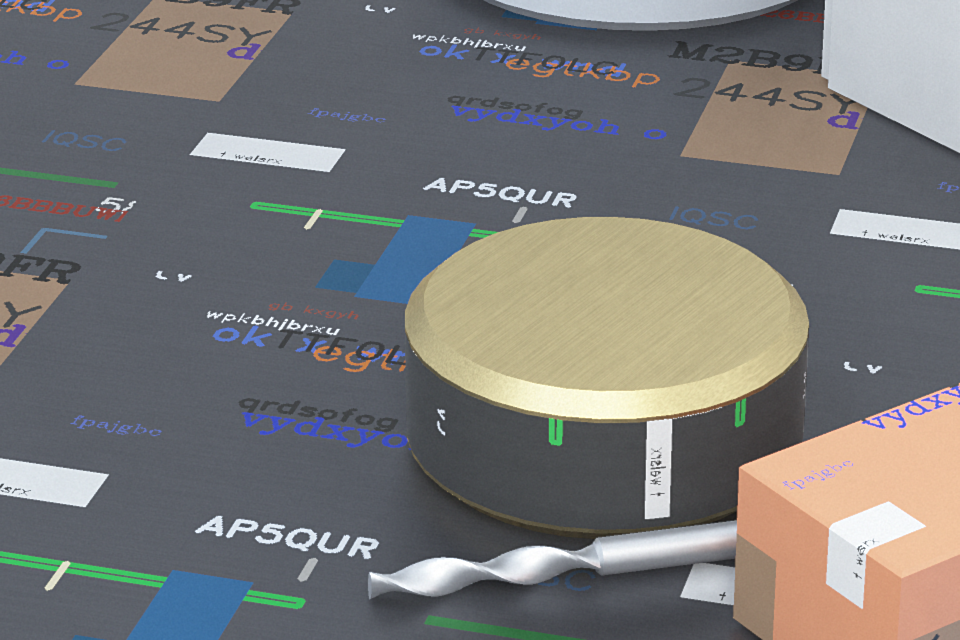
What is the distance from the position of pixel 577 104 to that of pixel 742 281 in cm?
17.0

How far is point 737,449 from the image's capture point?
66.9 cm

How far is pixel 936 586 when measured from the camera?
1.976 feet

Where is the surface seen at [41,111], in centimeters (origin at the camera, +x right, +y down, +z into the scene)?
(-11.4, -5.4, 85.6)

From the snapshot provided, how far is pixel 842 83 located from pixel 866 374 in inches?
5.78

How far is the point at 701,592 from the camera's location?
657 mm

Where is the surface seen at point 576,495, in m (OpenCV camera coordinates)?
(0.020, 0.035, 0.665)

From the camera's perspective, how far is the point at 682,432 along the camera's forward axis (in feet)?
2.165

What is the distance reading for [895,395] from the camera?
725 mm

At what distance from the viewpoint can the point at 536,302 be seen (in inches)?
27.17

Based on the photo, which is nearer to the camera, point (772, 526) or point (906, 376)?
point (772, 526)

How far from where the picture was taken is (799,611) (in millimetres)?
626

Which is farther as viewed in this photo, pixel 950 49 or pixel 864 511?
pixel 950 49

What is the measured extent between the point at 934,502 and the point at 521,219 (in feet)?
0.681

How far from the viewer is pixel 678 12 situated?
35.21 inches

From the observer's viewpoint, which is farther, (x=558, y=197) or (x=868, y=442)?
(x=558, y=197)

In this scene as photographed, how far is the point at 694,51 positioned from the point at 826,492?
0.946ft

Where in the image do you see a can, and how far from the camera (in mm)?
(602, 374), 663 mm
